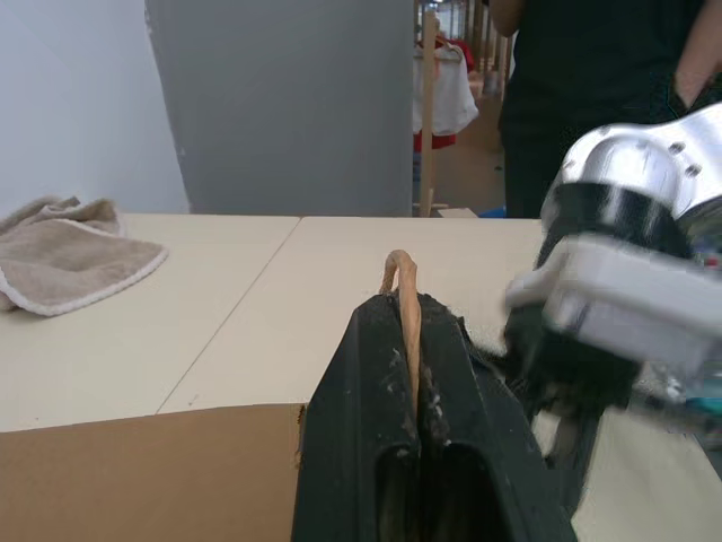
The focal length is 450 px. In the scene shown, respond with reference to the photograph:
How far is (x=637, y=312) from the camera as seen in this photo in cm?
13.0

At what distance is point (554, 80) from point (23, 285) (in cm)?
94.8

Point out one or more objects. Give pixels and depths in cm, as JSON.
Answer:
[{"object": "person", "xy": [598, 68], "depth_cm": 87.2}]

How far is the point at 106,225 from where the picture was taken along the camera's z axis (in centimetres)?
63.1

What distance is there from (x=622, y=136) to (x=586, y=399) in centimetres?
14.4

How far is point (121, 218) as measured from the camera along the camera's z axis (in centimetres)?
66.4

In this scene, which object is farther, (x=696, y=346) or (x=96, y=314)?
(x=96, y=314)

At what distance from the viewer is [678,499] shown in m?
0.264

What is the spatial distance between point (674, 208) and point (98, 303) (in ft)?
1.677

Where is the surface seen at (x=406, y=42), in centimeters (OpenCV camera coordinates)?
(9.4, -47.1, 90.3)

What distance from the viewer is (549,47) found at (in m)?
0.887

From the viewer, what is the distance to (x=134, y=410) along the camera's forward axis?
338mm

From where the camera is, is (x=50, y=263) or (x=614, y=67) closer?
(x=50, y=263)

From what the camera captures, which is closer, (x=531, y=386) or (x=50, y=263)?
(x=531, y=386)

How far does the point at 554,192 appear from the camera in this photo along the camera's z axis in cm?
24.3

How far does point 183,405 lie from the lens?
0.340 m

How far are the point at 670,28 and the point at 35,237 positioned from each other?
1.126 metres

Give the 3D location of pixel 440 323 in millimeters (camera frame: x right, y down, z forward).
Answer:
(13, 8, 75)
